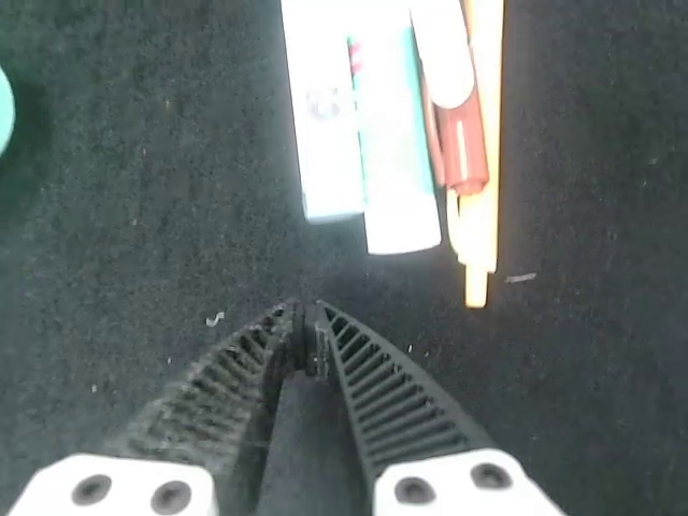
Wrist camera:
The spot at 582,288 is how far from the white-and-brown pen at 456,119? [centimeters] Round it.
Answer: Close to 6 cm.
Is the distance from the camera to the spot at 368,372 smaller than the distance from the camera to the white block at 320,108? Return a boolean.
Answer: true
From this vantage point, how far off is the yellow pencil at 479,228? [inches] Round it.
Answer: Approximately 6 in.
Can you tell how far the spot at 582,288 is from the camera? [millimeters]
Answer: About 148 mm.
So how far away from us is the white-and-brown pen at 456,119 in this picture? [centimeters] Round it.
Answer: About 14 cm.
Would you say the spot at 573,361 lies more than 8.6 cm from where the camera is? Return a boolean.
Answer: true
